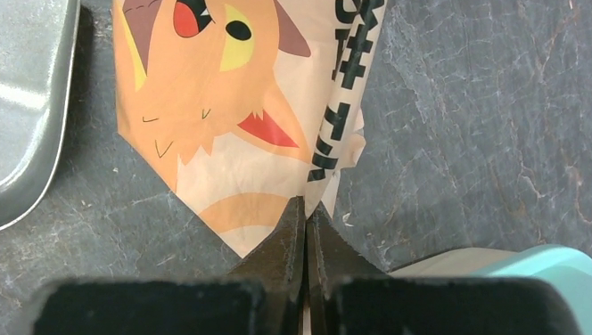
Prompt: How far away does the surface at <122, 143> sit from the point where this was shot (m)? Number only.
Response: 0.238

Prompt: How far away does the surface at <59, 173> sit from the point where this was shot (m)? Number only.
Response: 0.228

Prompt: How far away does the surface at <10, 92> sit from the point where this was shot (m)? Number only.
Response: 0.212

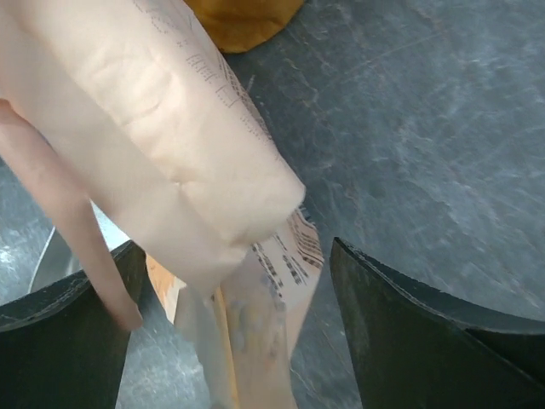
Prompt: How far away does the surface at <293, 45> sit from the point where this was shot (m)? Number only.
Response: 0.323

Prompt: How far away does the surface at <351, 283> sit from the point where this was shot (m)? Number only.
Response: 0.123

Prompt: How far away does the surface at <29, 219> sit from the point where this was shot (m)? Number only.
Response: 0.316

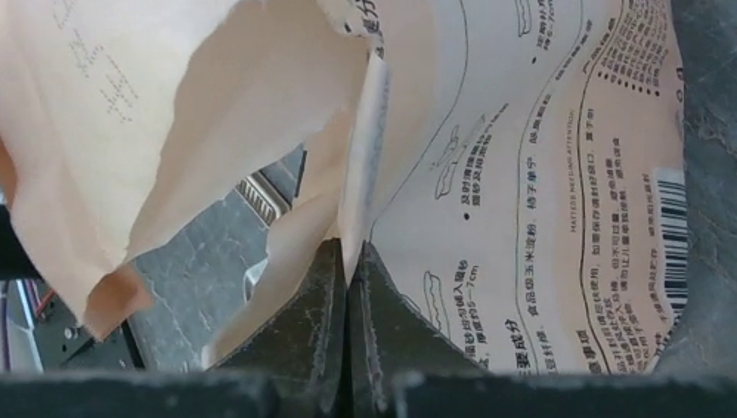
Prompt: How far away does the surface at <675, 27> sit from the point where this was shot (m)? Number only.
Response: 0.272

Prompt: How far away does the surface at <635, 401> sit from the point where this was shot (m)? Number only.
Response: 0.034

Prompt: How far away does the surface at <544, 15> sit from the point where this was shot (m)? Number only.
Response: 0.184

